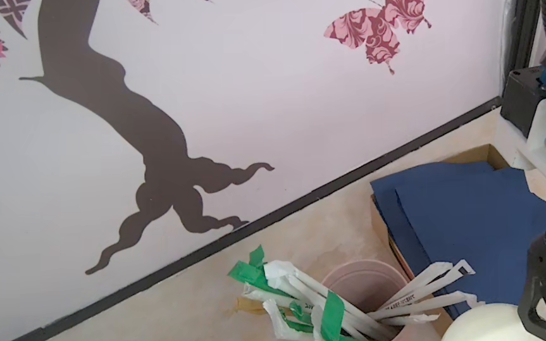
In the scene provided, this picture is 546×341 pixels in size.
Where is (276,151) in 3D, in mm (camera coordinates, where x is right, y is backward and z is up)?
(11, -654, 26)

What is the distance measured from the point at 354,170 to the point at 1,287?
471mm

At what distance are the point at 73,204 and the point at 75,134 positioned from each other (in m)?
0.08

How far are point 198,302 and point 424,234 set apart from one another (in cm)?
29.4

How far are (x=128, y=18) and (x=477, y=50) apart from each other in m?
0.55

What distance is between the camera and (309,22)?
0.57 meters

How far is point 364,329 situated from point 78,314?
39.4cm

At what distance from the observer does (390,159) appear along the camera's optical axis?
73.1 centimetres

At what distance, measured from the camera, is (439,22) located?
2.141 ft

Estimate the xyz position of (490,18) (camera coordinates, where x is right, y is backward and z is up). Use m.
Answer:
(0.380, -0.691, 0.258)

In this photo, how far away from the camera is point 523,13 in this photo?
68.2cm

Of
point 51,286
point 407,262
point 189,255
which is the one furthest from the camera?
point 189,255

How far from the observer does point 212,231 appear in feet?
2.22

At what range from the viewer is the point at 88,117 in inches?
21.05

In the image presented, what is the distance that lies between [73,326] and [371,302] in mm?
370

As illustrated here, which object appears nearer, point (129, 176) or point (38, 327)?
point (129, 176)

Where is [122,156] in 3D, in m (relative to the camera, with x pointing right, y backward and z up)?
(-0.160, -0.571, 0.013)

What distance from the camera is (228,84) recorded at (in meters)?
0.57

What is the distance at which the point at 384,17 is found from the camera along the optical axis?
1.999 feet

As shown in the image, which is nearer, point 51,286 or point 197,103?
point 197,103

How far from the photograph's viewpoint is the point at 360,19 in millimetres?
597

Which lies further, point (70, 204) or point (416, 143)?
point (416, 143)

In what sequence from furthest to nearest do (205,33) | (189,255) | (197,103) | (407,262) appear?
(189,255) → (197,103) → (205,33) → (407,262)
